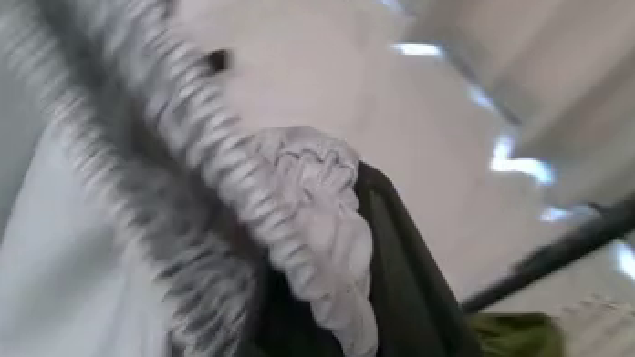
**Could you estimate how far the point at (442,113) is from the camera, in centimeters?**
152.9 centimeters.

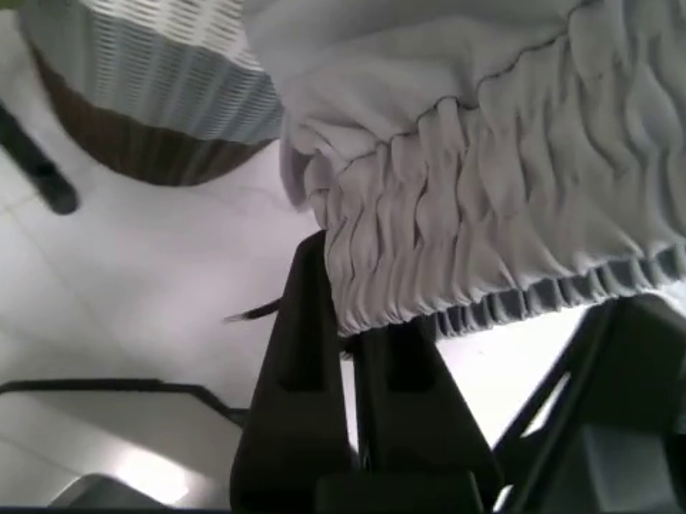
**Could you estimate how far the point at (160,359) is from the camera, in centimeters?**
60.1 centimeters.

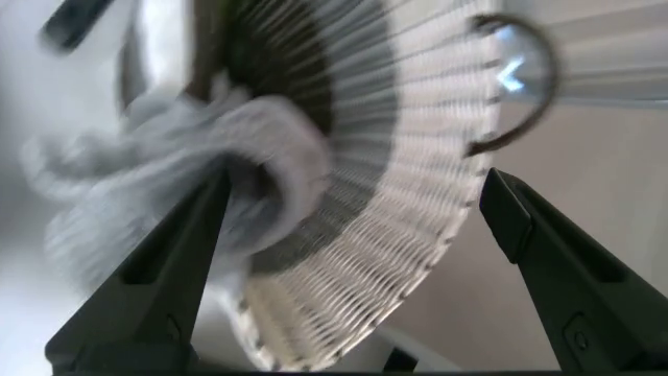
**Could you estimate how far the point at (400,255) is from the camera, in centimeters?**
37.7 centimeters.

